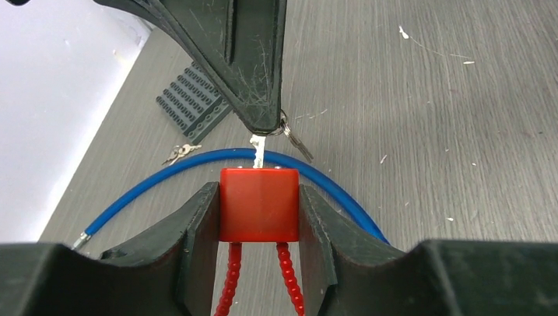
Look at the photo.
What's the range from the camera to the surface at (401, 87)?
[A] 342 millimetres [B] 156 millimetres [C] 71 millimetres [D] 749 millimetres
[A] 342 millimetres
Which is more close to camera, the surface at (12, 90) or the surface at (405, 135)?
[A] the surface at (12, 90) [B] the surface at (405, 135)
[B] the surface at (405, 135)
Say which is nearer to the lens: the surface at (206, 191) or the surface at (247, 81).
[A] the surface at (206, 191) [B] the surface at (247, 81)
[A] the surface at (206, 191)
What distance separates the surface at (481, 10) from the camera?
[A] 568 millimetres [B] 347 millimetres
[B] 347 millimetres
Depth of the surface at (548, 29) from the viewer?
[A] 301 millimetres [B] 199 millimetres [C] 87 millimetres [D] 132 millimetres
[A] 301 millimetres
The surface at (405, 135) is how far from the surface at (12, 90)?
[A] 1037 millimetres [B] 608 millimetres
[B] 608 millimetres
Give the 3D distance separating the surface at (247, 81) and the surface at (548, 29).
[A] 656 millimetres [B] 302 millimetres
[B] 302 millimetres
